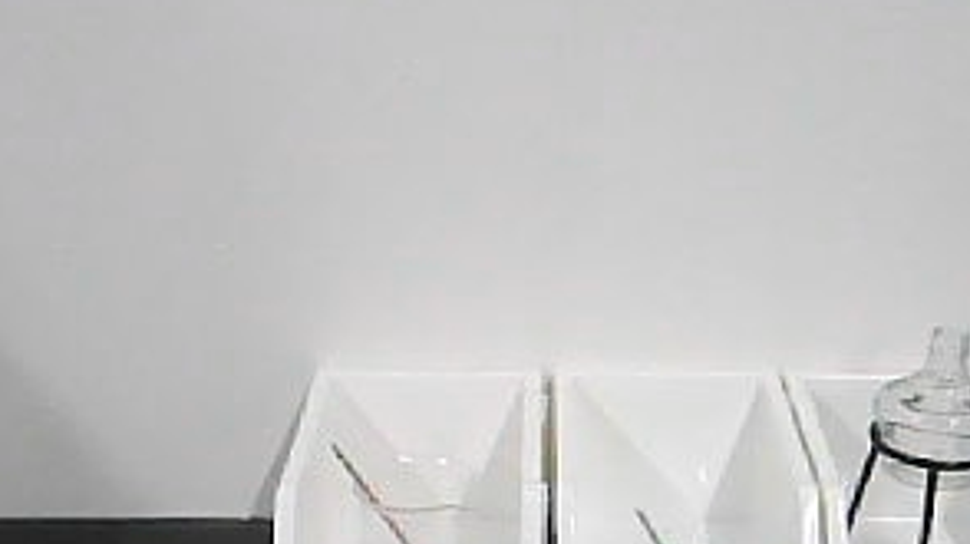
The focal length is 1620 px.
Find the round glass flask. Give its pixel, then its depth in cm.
(932, 440), 97.2 cm
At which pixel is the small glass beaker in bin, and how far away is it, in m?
(423, 486), 1.118 m
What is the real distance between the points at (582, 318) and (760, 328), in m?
0.12
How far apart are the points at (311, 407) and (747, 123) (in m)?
0.34
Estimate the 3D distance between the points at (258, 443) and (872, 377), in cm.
42.4
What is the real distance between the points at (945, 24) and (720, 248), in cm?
19.7
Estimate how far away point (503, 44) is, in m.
1.02
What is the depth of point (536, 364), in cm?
110.5
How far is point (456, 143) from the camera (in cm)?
104.5
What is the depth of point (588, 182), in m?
1.06
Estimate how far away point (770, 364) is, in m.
1.10
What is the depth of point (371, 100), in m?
1.03
